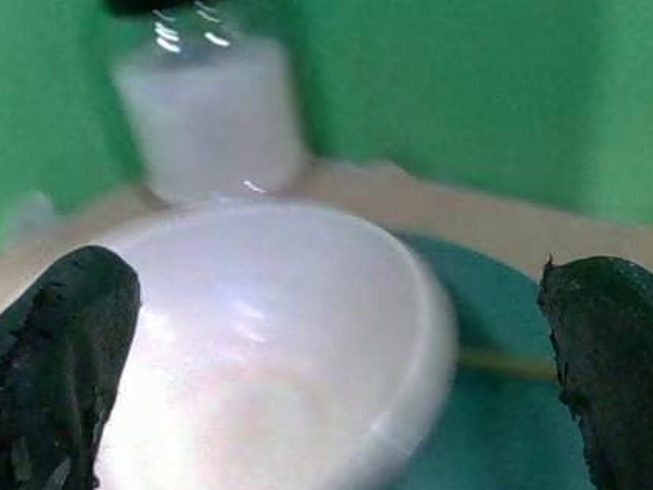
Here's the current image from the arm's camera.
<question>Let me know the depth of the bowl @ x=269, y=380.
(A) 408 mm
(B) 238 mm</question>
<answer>(B) 238 mm</answer>
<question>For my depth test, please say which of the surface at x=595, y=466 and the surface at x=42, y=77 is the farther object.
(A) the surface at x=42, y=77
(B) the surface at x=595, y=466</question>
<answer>(A) the surface at x=42, y=77</answer>
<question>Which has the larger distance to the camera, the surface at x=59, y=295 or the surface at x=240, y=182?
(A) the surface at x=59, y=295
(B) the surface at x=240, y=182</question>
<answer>(B) the surface at x=240, y=182</answer>
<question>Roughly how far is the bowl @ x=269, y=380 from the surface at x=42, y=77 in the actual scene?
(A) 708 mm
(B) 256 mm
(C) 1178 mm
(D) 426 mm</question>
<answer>(B) 256 mm</answer>
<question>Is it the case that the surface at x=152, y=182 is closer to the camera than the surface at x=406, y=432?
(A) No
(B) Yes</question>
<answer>(A) No</answer>
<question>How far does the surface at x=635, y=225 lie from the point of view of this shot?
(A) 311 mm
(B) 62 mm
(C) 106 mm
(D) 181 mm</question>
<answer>(A) 311 mm</answer>
